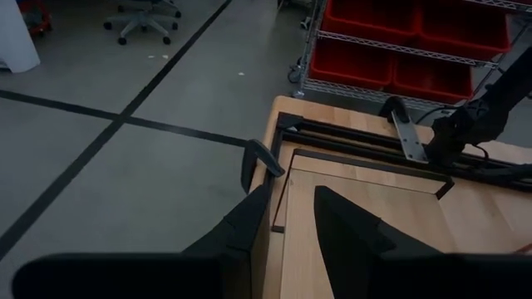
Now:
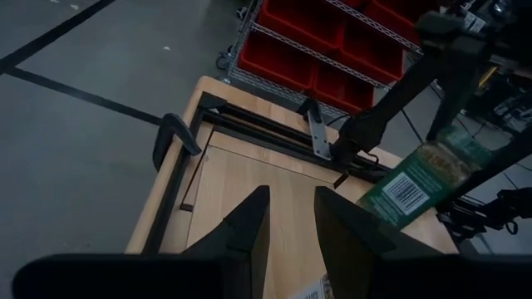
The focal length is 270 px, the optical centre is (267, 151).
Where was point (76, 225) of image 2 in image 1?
[186, 244]
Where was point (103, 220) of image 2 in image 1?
hidden
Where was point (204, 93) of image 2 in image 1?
[280, 113]
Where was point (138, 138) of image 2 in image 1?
[227, 161]
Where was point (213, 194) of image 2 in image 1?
[302, 219]
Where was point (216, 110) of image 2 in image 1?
[294, 128]
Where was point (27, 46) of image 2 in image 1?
[137, 98]
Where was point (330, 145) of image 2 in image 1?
[424, 146]
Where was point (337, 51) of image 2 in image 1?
[416, 37]
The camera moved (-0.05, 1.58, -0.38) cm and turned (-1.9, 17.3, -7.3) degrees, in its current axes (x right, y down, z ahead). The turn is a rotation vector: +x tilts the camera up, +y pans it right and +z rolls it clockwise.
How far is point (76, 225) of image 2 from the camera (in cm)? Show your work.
Match in image 1: (186, 244)
Lens distortion: small
With the camera's turn undone = (186, 244) rotated by (1.9, -17.3, 7.3) degrees = (73, 230)
Disparity in y = 230 - 225 = 5 px, too small to triangulate
Depth by eye: about 105.6 cm
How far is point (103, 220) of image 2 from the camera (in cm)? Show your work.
Match in image 1: hidden, so can't triangulate
Depth by eye: about 111.5 cm
